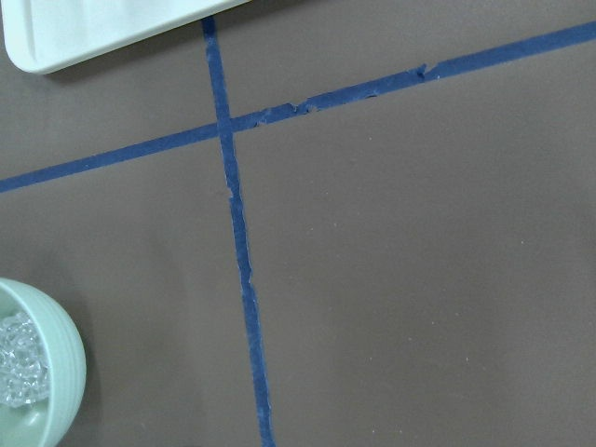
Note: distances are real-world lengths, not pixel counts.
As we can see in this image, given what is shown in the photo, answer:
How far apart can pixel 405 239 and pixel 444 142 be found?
6.1cm

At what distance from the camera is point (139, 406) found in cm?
29.9

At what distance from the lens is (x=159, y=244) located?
0.988ft

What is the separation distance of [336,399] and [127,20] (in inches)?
11.82

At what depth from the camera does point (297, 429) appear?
26.7 cm

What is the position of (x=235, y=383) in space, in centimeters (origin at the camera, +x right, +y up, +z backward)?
(-4.2, -10.5, -28.0)

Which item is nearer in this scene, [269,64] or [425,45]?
[425,45]

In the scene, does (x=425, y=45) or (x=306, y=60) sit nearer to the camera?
(x=425, y=45)

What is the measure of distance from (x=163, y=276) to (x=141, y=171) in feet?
0.25

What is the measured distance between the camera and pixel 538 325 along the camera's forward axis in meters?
0.23

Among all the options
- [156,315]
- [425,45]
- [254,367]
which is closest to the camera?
[425,45]

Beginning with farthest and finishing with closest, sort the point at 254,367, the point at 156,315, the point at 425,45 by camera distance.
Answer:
the point at 156,315 > the point at 254,367 > the point at 425,45

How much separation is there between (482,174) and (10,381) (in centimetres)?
35.1

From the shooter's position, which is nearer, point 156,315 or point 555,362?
point 555,362

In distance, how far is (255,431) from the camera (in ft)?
0.90

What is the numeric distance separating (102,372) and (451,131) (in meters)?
0.29

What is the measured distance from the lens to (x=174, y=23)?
11.68 inches

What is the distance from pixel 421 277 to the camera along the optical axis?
0.25m

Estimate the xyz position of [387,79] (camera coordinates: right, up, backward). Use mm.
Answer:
(54, 87, -262)

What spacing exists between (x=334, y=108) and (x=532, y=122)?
113mm

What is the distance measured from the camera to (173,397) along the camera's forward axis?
0.29 metres

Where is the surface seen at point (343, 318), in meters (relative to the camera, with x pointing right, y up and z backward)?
(0.027, -0.059, -0.262)

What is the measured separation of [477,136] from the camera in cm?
24.6
